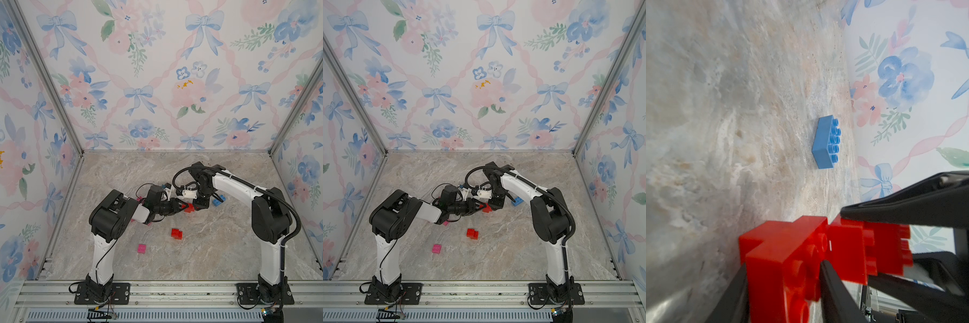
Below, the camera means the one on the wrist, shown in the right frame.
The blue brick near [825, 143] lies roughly 147 mm from the fingertips.
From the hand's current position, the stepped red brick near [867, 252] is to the right.
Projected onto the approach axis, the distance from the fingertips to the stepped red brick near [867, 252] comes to 13 mm.
